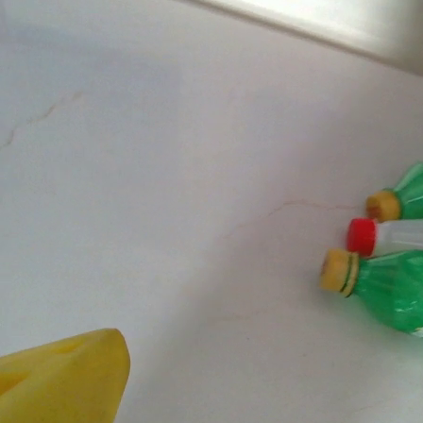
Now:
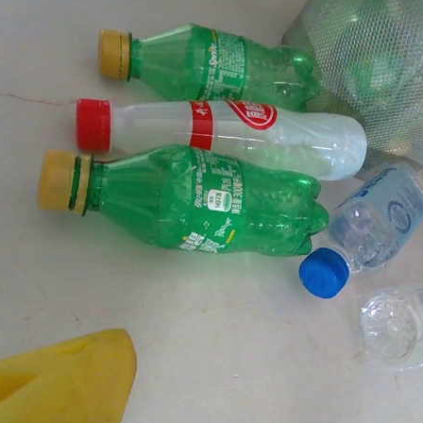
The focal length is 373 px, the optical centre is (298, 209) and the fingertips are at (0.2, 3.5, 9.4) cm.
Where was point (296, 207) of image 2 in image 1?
out of view
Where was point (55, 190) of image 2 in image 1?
[335, 277]
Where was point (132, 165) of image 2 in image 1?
[386, 264]
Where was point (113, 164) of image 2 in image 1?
[373, 260]
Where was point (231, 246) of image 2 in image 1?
out of view
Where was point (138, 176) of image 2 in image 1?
[389, 272]
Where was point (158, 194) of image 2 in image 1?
[401, 289]
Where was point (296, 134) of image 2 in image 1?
out of view
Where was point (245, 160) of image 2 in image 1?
out of view
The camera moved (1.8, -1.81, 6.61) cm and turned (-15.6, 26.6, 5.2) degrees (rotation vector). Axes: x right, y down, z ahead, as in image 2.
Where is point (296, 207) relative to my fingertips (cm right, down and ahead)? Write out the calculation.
Same point in image 1: out of view, so can't triangulate
Estimated depth ≈ 23.4 cm
Right of the camera = (x − centre x) × depth / focal length = (296 − 298) × 23.4 / 373 = -0.1 cm
Down from the camera = (y − centre y) × depth / focal length = (207 − 209) × 23.4 / 373 = -0.1 cm
Offset = (right, down, depth) − fingertips = (-0.1, -0.1, 23.4) − (0.2, 3.5, 9.4) = (-0.3, -3.6, 14.0) cm
Between the fingers? no
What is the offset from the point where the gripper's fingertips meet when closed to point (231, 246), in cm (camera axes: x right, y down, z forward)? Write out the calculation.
Same point in image 1: out of view, so can't triangulate
Estimated depth ≈ 21.5 cm
Right of the camera = (x − centre x) × depth / focal length = (231 − 298) × 21.5 / 373 = -3.9 cm
Down from the camera = (y − centre y) × depth / focal length = (246 − 209) × 21.5 / 373 = 2.1 cm
Offset = (right, down, depth) − fingertips = (-3.9, 2.1, 21.5) − (0.2, 3.5, 9.4) = (-4.1, -1.4, 12.1) cm
Between the fingers? no
